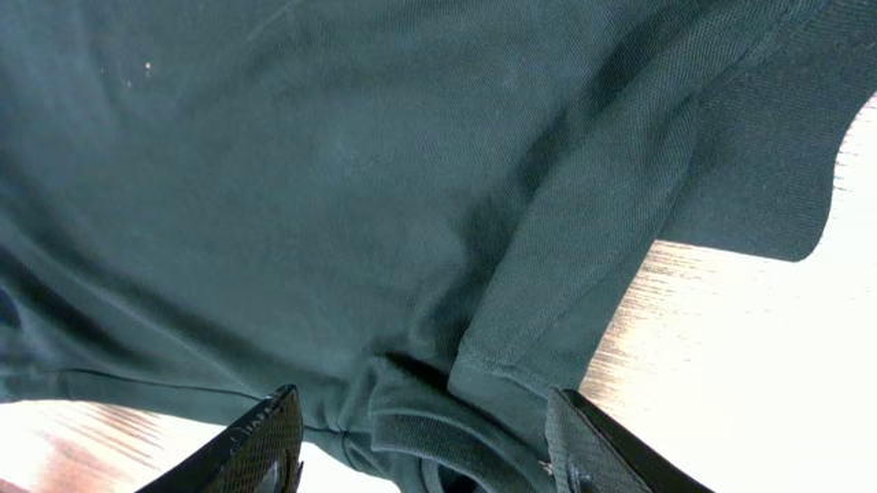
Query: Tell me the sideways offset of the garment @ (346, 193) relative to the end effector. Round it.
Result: Left 5 centimetres.
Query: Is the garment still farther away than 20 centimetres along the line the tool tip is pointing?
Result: Nope.
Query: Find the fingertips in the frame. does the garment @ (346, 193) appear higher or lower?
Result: Higher.
